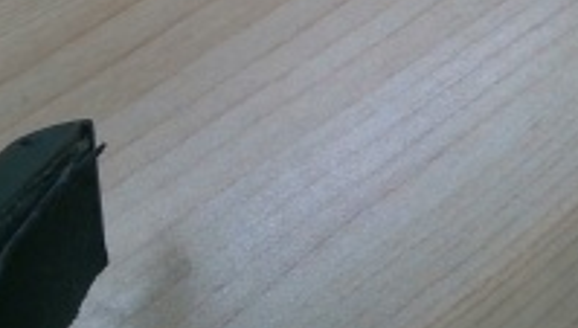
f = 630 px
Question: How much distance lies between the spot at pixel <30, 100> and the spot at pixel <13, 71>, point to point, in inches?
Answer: Roughly 0.4 in.

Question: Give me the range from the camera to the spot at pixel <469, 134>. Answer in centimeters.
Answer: I'd say 14.5 cm.

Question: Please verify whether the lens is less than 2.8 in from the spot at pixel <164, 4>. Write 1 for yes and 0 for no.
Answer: 0

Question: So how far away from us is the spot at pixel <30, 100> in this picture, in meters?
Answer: Roughly 0.146 m from the viewpoint.

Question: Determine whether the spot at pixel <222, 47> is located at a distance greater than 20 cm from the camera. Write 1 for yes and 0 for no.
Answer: 0

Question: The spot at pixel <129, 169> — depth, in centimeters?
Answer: Looks like 14.1 cm.

